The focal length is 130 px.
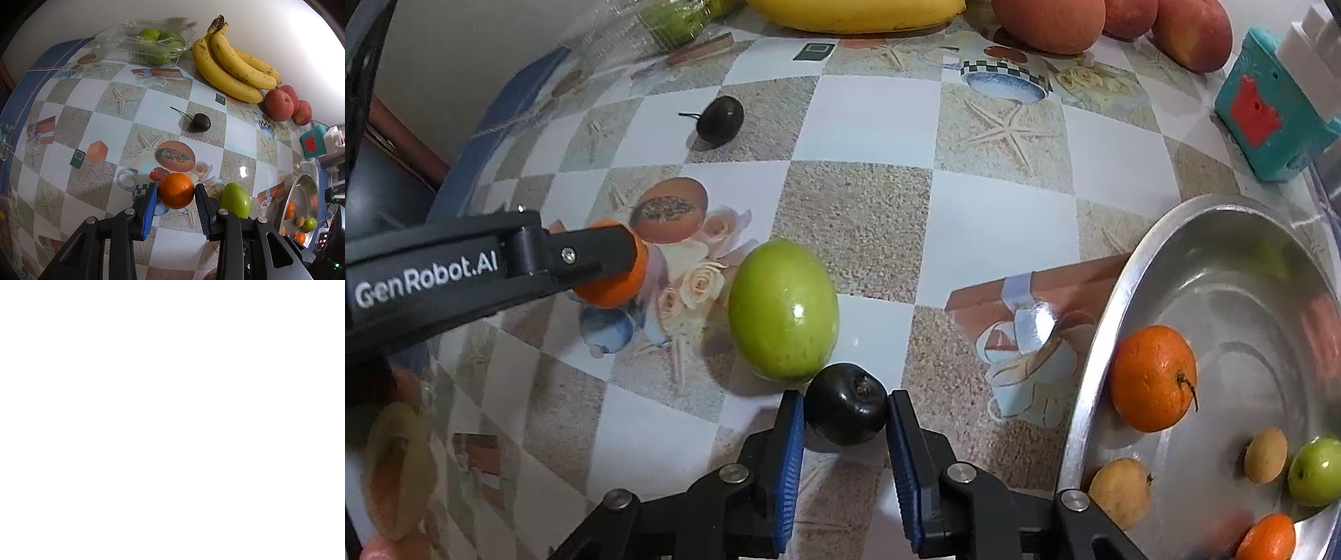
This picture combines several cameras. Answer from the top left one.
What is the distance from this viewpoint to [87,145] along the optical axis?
0.486 feet

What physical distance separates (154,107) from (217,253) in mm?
227

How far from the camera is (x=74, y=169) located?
0.136 metres

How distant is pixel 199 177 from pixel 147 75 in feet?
0.608

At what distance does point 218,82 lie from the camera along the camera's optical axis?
0.644ft

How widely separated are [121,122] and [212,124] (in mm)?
128

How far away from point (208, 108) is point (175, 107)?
5.2cm

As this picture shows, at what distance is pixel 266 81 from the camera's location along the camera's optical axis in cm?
17.4

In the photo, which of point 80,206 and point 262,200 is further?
point 262,200

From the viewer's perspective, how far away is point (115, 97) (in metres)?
0.171

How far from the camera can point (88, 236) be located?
49mm

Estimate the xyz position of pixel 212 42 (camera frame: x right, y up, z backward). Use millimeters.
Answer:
(66, 188, -162)

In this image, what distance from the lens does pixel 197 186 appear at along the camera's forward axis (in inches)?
4.43

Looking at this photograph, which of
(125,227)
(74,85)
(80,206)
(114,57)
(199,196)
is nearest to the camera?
(125,227)

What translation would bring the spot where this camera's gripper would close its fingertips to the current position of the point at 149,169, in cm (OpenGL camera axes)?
(-3.0, 1.3, -2.6)

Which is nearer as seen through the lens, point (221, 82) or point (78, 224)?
point (78, 224)

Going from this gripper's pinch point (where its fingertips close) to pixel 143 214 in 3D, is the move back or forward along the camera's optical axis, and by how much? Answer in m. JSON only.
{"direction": "back", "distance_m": 0.057}

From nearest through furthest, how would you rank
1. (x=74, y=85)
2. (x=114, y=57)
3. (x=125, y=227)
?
(x=125, y=227), (x=74, y=85), (x=114, y=57)

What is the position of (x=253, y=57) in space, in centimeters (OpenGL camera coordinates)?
(16.0, 19.0, -18.1)

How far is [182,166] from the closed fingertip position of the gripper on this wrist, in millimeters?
39

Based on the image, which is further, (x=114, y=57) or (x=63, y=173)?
(x=114, y=57)

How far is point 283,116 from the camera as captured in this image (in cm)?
19.8

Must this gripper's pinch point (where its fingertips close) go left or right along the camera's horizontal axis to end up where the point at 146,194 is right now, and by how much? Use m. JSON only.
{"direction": "left", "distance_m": 0.021}

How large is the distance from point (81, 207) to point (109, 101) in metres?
0.153

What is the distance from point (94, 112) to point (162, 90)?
109 mm

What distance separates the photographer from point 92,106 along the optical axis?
16.1cm

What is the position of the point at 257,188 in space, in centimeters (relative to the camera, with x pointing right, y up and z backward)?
(13.2, -5.9, -17.4)
